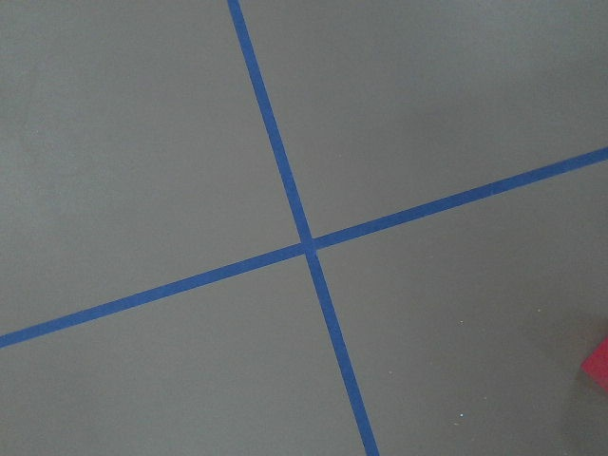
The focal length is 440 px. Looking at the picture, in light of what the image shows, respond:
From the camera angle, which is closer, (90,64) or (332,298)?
(332,298)

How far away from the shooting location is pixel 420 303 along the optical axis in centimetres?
37.1

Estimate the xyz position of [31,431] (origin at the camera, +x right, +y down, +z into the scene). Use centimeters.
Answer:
(-23.8, 17.6, 38.2)

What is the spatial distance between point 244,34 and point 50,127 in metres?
0.198

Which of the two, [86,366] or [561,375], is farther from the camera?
[86,366]

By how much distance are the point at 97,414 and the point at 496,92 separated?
44.4 cm

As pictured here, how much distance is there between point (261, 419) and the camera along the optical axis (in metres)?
0.371

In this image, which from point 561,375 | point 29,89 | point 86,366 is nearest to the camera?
point 561,375

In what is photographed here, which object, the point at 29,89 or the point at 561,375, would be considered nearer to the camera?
the point at 561,375

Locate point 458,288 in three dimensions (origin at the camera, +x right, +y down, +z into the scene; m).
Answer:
(0.129, 0.049, 0.370)

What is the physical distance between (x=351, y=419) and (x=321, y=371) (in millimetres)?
46

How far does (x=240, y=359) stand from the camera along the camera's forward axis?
376 mm

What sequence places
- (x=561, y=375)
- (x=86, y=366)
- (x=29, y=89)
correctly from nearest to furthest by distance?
(x=561, y=375) < (x=86, y=366) < (x=29, y=89)

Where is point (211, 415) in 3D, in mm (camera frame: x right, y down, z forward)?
(-79, 158, 374)

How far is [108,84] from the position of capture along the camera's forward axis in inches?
15.93

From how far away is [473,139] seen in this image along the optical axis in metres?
0.379

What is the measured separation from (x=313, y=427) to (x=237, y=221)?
7.28 inches

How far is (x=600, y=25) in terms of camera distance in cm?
38.1

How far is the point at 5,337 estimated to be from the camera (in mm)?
391

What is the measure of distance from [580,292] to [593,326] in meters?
0.029

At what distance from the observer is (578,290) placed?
363mm

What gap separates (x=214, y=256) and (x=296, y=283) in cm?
7.6

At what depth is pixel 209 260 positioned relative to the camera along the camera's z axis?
15.16 inches
